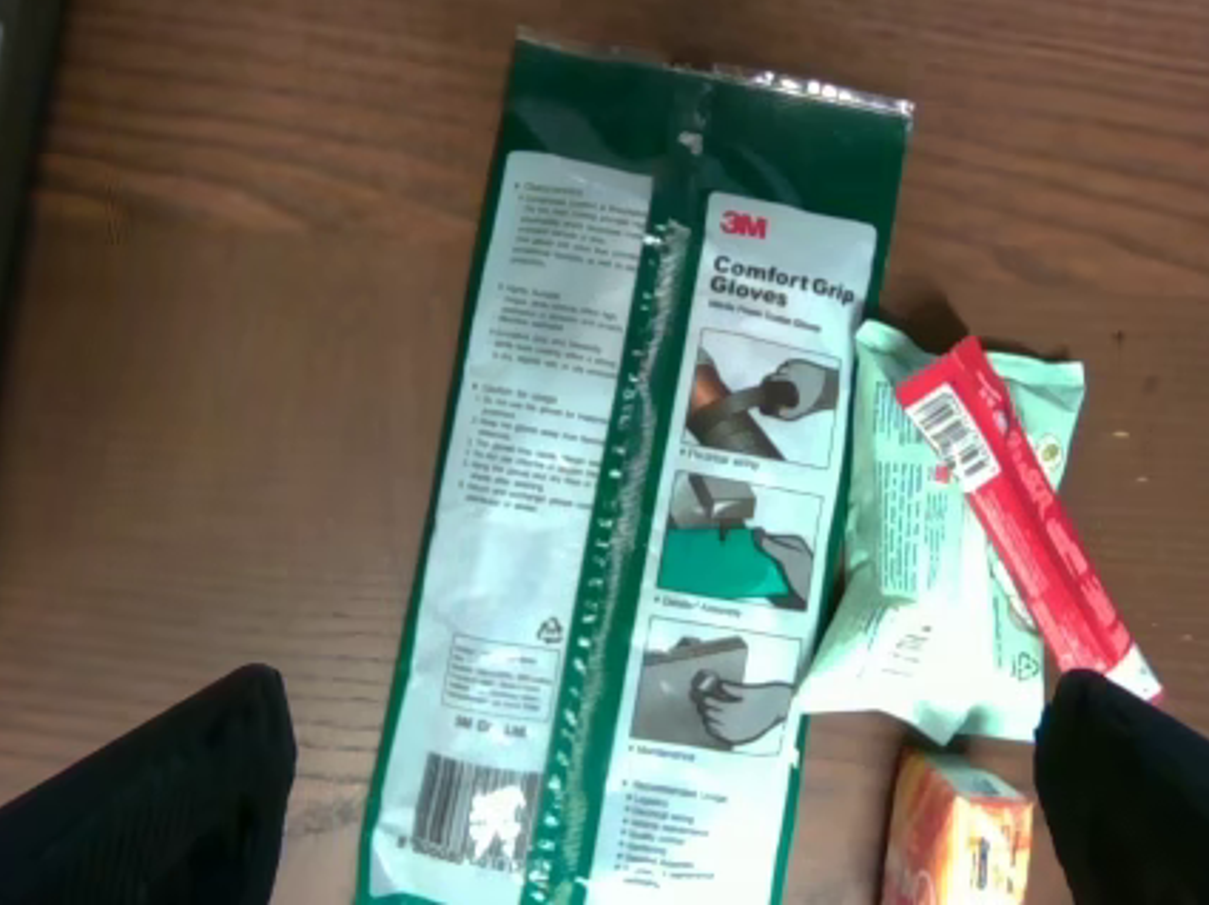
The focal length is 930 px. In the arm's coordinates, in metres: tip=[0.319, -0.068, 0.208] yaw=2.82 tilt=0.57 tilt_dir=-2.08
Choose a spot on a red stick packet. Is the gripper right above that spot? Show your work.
Red stick packet: pixel (951, 397)
Spot straight below the gripper: (582, 565)
Gap right in the image ≈ 0.112 m
Gap up in the image ≈ 0.053 m
Image right, in the arm's axes = (cos(yaw), sin(yaw)) = (cos(2.82), sin(2.82)) = (-0.949, 0.316)
Image up, in the arm's axes = (-sin(yaw), cos(yaw)) = (-0.316, -0.949)
Move = gap right × image right + gap up × image up = 0.112 × (-0.949, 0.316) + 0.053 × (-0.316, -0.949) = (-0.123, -0.015) m
New position = tip + move = (0.319, -0.068) + (-0.123, -0.015) = (0.196, -0.083) m
Length of the move = √((-0.123)² + (-0.015)²) = 0.124 m
Lined up (within 0.02 m)? 0.124 ≥ 0.02, so no
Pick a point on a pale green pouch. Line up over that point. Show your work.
Pale green pouch: pixel (931, 647)
Spot straight below the gripper: (582, 565)
Gap right in the image ≈ 0.107 m
Gap up in the image ≈ -0.023 m
Image right, in the arm's axes = (cos(yaw), sin(yaw)) = (cos(2.82), sin(2.82)) = (-0.949, 0.316)
Image up, in the arm's axes = (-sin(yaw), cos(yaw)) = (-0.316, -0.949)
Move = gap right × image right + gap up × image up = 0.107 × (-0.949, 0.316) + (-0.023) × (-0.316, -0.949) = (-0.094, 0.056) m
New position = tip + move = (0.319, -0.068) + (-0.094, 0.056) = (0.225, -0.012) m
Length of the move = √((-0.094)² + 0.056²) = 0.109 m
Lined up already (within 0.02 m)? 0.109 ≥ 0.02, so no
